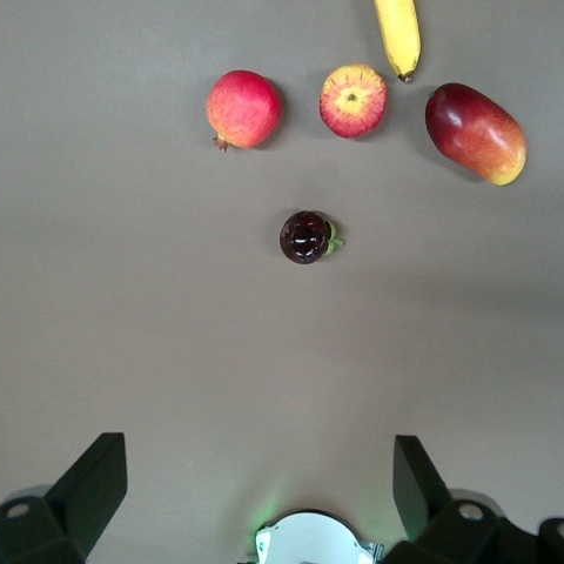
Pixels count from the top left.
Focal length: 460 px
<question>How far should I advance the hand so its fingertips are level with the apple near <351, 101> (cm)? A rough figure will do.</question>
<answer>31</answer>
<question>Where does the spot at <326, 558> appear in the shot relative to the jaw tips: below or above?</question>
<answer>below</answer>
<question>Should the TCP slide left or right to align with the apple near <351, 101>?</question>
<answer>right</answer>
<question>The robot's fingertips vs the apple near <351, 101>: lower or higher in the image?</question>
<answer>lower</answer>
